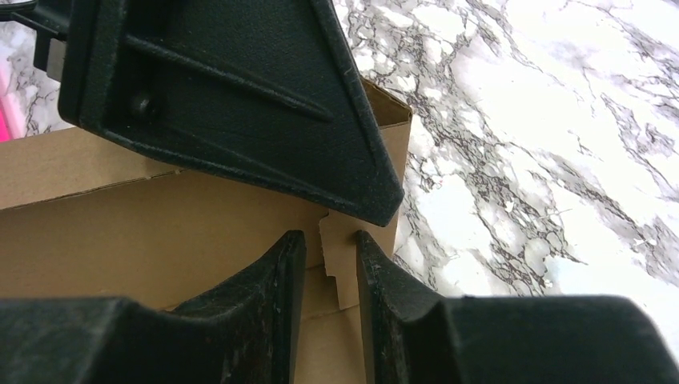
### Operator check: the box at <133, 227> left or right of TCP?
left

